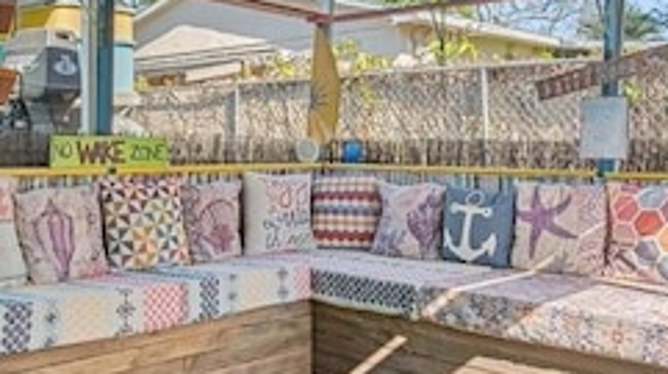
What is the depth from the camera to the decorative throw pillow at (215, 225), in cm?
381.1
